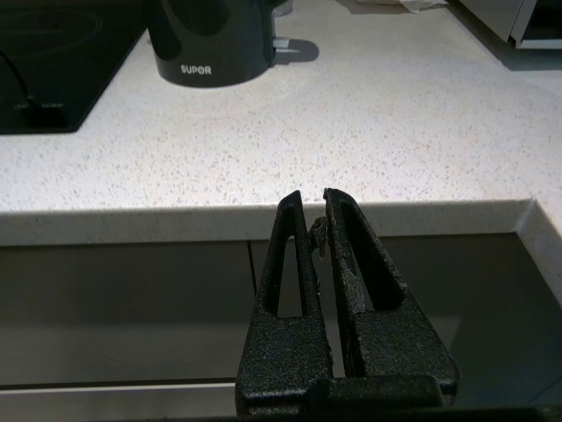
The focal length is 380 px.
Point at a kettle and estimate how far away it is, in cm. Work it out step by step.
Location: (215, 44)
Edges: (151, 43), (283, 43)
Apparent size = 283 - 151 = 132 px
Real size: about 14.4 cm
Distance from the camera = focal length * real size / apparent size = 380 * 14.4 / 132 = 41.5 cm
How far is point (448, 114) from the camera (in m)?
0.37
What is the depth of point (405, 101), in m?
0.39
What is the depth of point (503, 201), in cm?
28.7
